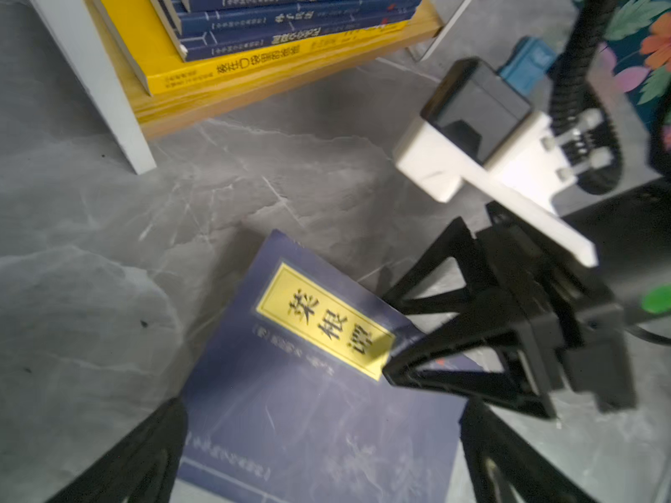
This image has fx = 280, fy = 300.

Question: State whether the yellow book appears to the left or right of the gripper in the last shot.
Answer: Left.

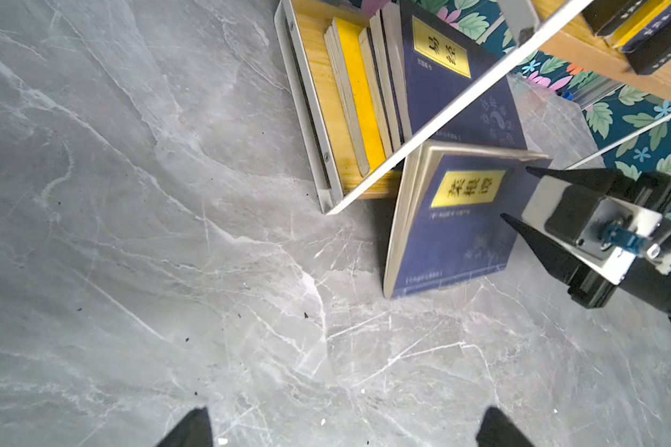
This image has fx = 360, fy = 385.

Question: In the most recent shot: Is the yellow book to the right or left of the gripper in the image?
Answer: Right.

